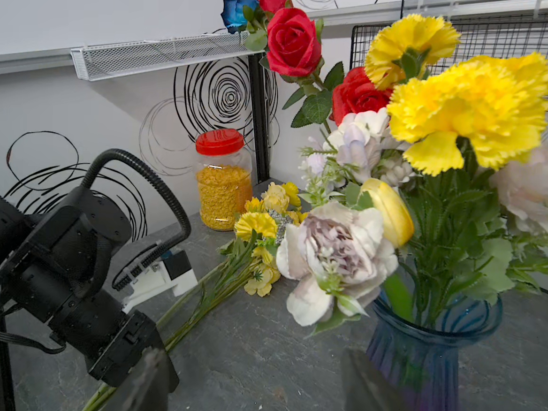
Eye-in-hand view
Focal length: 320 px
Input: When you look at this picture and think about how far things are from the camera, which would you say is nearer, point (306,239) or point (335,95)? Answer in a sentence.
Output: Between point (306,239) and point (335,95), the lens is nearest to point (306,239).
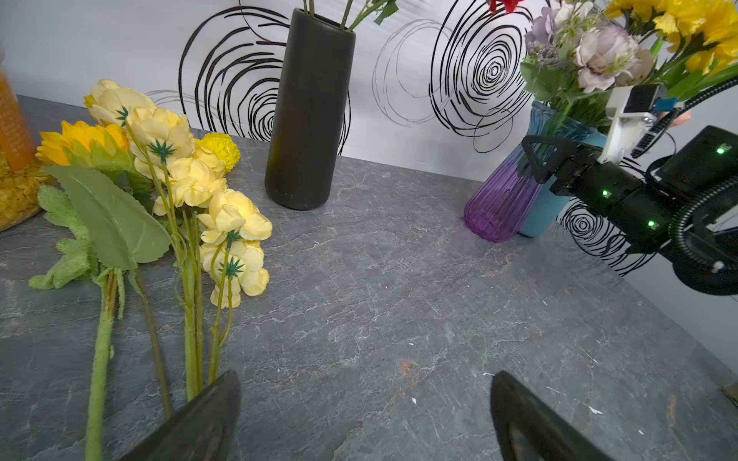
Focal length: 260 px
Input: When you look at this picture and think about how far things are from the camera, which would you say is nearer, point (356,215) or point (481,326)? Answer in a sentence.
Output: Between point (356,215) and point (481,326), the lens is nearest to point (481,326).
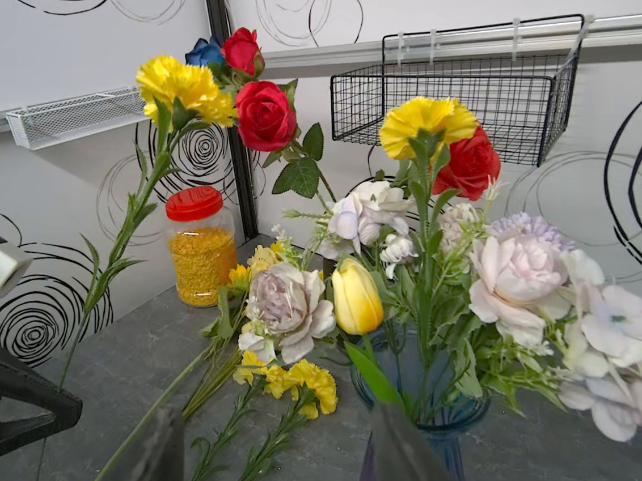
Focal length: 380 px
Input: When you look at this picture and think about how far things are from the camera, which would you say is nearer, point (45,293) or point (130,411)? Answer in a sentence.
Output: Between point (45,293) and point (130,411), the lens is nearest to point (130,411).
